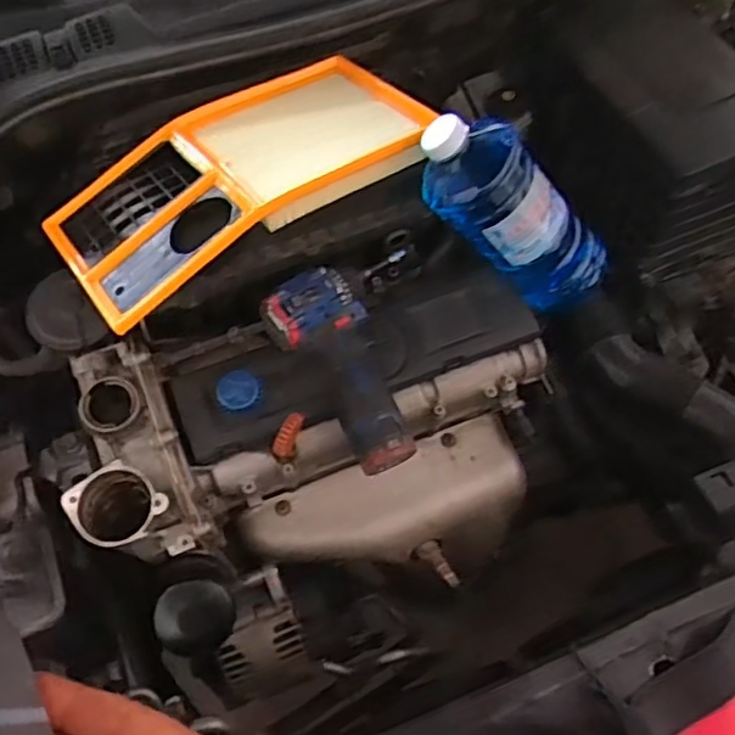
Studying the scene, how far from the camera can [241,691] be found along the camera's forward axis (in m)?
0.817

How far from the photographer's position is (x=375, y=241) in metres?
0.745

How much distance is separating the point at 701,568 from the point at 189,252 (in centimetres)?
57.7

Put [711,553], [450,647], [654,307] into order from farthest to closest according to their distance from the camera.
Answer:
[450,647], [654,307], [711,553]

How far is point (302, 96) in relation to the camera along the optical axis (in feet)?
2.492

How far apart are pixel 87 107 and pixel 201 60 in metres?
0.174

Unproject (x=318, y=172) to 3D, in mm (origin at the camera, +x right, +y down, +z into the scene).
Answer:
(-45, -180, 658)

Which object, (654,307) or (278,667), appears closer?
(278,667)

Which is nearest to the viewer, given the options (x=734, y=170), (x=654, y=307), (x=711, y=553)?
(x=711, y=553)

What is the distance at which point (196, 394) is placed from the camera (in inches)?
27.59

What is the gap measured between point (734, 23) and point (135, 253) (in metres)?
0.771

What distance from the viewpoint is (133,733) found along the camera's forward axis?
27.6 cm

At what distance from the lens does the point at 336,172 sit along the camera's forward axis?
0.661 metres

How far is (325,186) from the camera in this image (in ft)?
2.162

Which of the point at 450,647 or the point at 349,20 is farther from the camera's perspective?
the point at 450,647

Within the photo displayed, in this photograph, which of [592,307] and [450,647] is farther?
[450,647]

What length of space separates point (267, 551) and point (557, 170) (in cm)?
61.2

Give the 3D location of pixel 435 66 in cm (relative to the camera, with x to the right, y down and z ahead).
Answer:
(9.0, -40.3, 95.7)

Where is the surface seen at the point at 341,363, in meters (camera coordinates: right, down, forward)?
(-0.024, -0.004, 0.662)

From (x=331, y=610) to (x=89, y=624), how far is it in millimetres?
327

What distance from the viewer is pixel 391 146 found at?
2.208ft

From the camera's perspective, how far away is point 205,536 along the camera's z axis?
0.676 m

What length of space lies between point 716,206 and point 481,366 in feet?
1.074
